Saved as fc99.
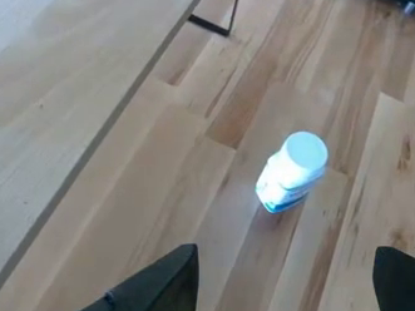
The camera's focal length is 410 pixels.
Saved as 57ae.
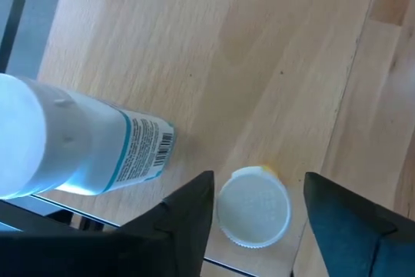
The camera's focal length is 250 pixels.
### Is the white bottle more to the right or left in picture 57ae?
Left.

